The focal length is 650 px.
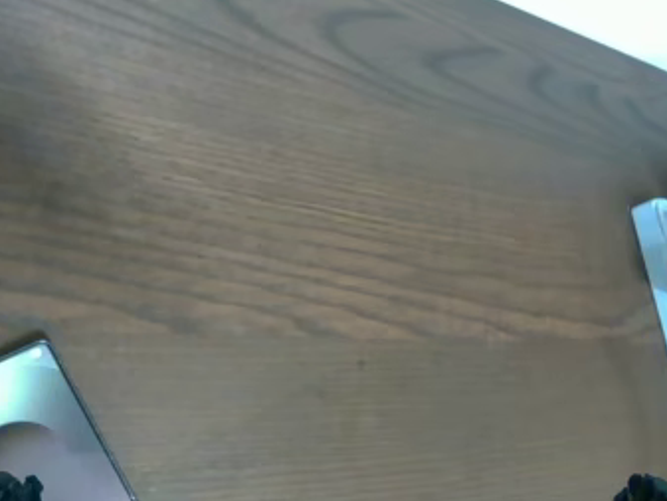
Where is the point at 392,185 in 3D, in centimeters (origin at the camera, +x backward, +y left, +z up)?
(-49.2, -4.5, 4.9)

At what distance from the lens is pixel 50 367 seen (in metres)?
0.307

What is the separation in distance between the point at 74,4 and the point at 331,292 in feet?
0.783

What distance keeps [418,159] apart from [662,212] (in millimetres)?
288

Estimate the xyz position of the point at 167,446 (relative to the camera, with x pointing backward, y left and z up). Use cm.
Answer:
(-33.4, 8.8, -10.4)

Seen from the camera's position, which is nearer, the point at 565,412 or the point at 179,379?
the point at 179,379

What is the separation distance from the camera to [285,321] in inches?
15.75

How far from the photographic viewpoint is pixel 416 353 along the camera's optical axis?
0.448m

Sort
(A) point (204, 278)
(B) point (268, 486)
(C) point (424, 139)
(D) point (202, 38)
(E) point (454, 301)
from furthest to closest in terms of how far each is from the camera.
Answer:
(C) point (424, 139) > (E) point (454, 301) > (D) point (202, 38) > (A) point (204, 278) > (B) point (268, 486)

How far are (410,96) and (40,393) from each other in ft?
1.204

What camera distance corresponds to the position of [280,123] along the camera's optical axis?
45.3cm

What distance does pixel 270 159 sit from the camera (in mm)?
437

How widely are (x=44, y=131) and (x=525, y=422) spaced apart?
38.4 centimetres

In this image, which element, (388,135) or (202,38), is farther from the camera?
(388,135)

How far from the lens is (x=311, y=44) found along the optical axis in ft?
1.628

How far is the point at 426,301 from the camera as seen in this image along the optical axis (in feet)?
1.540

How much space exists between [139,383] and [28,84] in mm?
179

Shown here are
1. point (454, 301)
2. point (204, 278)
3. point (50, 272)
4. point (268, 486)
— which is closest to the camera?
point (50, 272)

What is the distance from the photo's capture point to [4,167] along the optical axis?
341 mm

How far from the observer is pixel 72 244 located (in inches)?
13.62

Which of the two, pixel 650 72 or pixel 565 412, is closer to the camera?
pixel 565 412

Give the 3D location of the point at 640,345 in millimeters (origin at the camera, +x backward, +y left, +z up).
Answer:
(-594, -286, -89)

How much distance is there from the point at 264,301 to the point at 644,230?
1.437 ft
